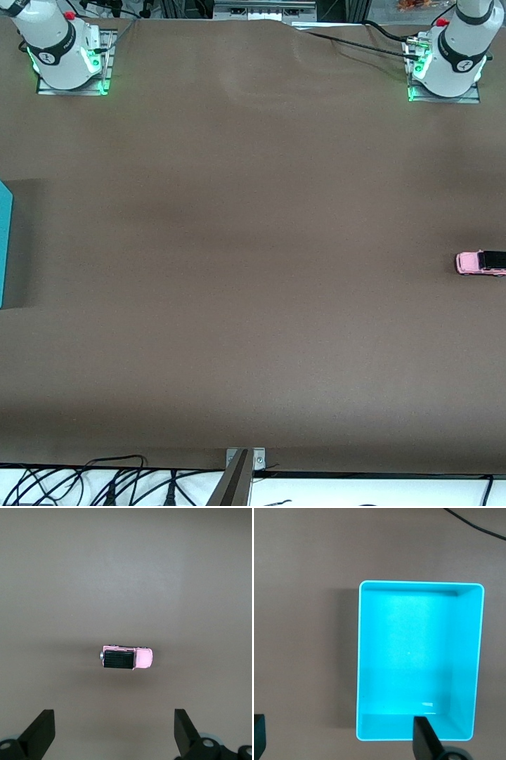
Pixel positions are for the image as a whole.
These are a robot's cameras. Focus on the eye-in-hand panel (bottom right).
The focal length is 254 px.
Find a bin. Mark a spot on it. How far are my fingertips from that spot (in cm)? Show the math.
Where the fingertips would meet: pixel (341, 720), depth ~ 16.4 cm
Bin: pixel (475, 659), depth ~ 49.2 cm
Forward = object depth - fingertip depth = 49.2 - 16.4 = 32.8 cm
Right of the fingertips ~ 24.1 cm
Down from the fingertips ~ 0.1 cm
Straight-line distance = sqrt(forward**2 + right**2 + down**2) = sqrt(32.8**2 + 24.1**2 + 0.1**2) = 40.7 cm
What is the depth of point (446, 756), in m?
0.107
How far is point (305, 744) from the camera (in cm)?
61.5
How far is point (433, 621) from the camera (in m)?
0.588
